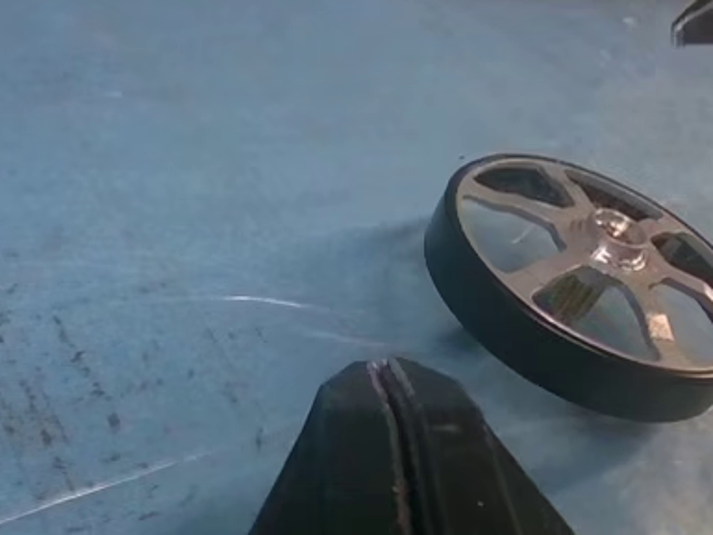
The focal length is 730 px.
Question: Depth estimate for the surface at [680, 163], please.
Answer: ~33.0 cm

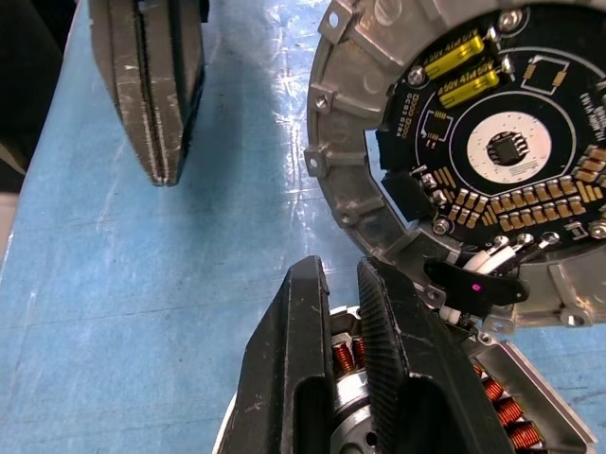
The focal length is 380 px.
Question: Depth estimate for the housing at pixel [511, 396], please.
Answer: ~9.9 cm

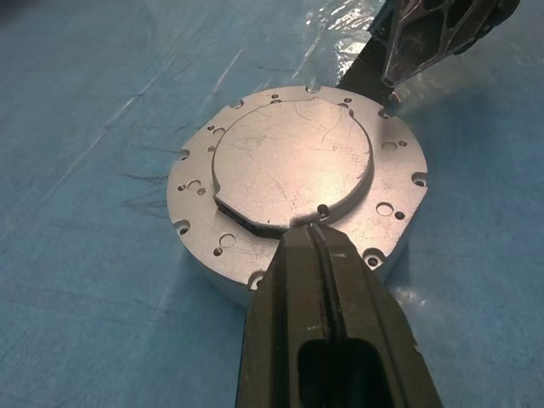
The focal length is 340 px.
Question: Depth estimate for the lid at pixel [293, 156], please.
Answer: ~11.9 cm

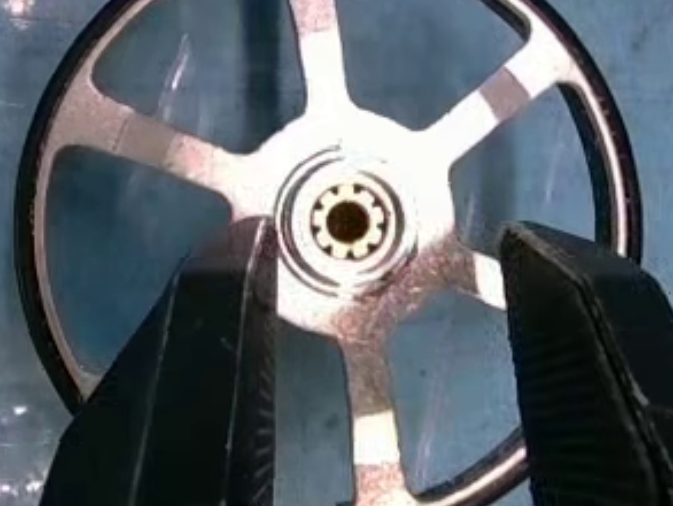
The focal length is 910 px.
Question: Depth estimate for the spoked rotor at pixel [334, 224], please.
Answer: ~10.6 cm

